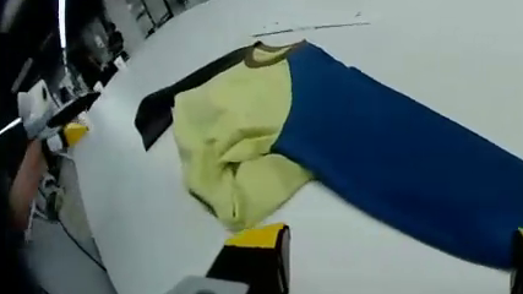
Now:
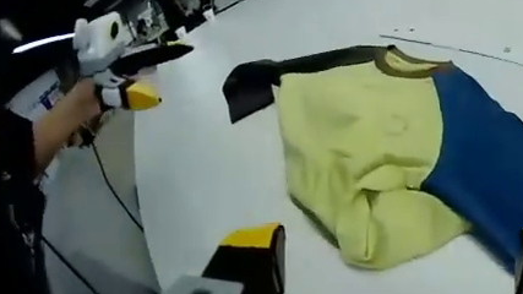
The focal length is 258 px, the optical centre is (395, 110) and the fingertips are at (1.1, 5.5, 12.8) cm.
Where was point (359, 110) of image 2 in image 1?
[227, 104]
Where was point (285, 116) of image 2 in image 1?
[177, 127]
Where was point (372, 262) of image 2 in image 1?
[243, 221]
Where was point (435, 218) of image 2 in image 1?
[284, 172]
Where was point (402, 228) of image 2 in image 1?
[258, 186]
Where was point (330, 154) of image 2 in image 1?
[205, 145]
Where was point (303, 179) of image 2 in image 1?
[192, 172]
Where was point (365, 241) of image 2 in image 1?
[232, 204]
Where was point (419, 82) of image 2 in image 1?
[276, 66]
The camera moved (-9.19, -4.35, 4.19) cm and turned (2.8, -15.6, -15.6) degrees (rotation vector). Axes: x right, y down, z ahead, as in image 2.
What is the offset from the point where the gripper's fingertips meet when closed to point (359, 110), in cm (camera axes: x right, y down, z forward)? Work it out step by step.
In image 1: (227, 104)
Lens distortion: too large to triangulate
Depth ≈ 32.7 cm
Right of the camera = (x - centre x) * depth / focal length = (359 - 395) * 32.7 / 258 = -4.6 cm
Down from the camera = (y - centre y) * depth / focal length = (110 - 110) * 32.7 / 258 = 0.0 cm
From the fingertips = (right, down, depth) - fingertips = (-4.6, 0.0, 32.7) - (1.1, 5.5, 12.8) = (-5.7, -5.5, 19.9) cm
Would the fingertips close on that exact spot? no
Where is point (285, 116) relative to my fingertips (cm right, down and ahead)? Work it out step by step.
In image 1: (177, 127)
Lens distortion: too large to triangulate
Depth ≈ 33.3 cm
Right of the camera ≈ -15.0 cm
Down from the camera ≈ 0.9 cm
From the fingertips = (right, down, depth) - fingertips = (-15.0, 0.9, 33.3) - (1.1, 5.5, 12.8) = (-16.1, -4.6, 20.5) cm
Would the fingertips close on that exact spot? no
